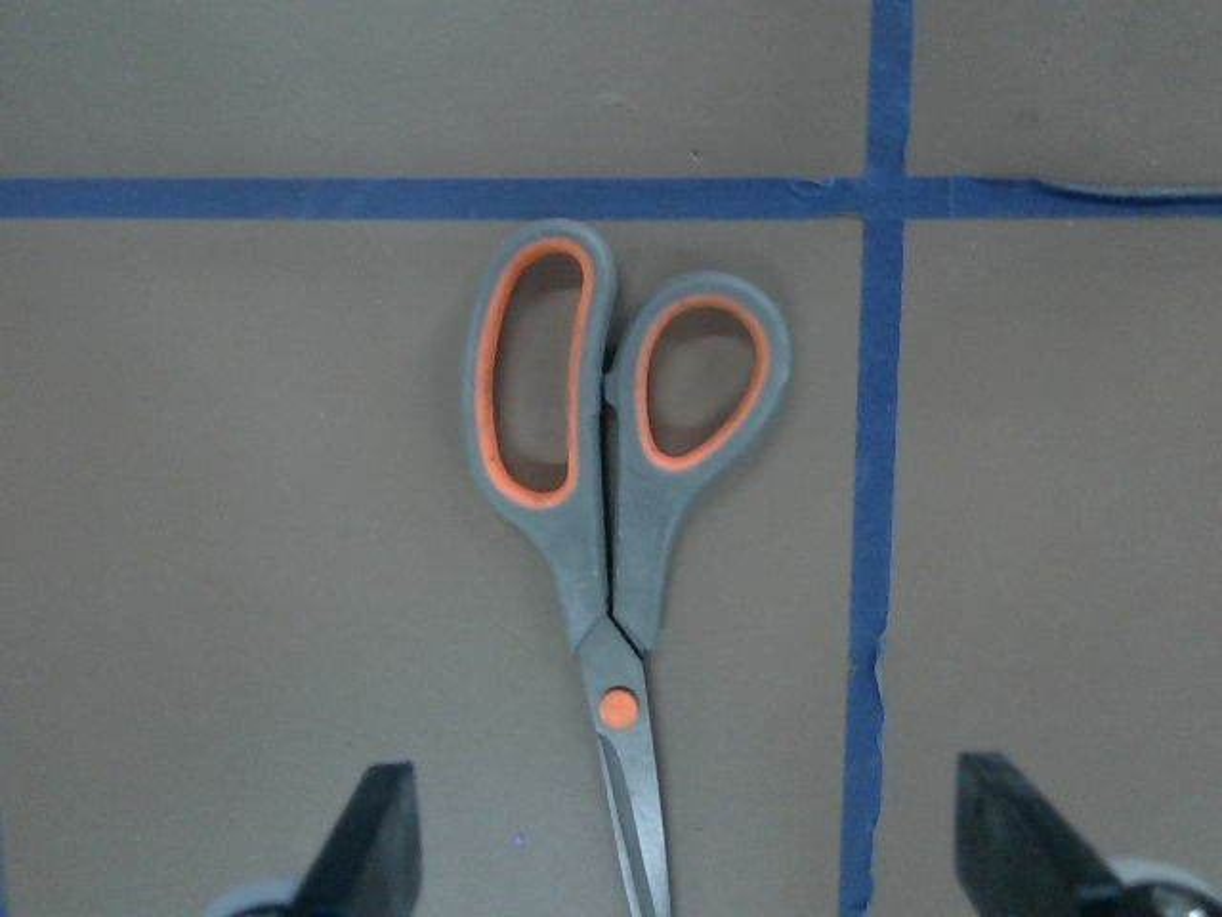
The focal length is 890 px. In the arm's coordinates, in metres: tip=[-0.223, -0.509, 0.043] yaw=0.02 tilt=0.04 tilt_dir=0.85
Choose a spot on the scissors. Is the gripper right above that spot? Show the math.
Scissors: pixel (613, 612)
Spot straight below the gripper: (656, 666)
Gap right in the image ≈ -0.011 m
Gap up in the image ≈ 0.015 m
Image right, in the arm's axes = (cos(yaw), sin(yaw)) = (cos(0.02), sin(0.02)) = (1.000, 0.020)
Image up, in the arm's axes = (-sin(yaw), cos(yaw)) = (-0.020, 1.000)
Move = gap right · image right + gap up · image up = -0.011 · (1.000, 0.020) + 0.015 · (-0.020, 1.000) = (-0.011, 0.015) m
New position = tip + move = (-0.223, -0.509) + (-0.011, 0.015) = (-0.234, -0.494) m
Distance to move = √((-0.011)² + 0.015²) = 0.019 m
Lined up (within 0.02 m)? 0.019 < 0.02, so yes
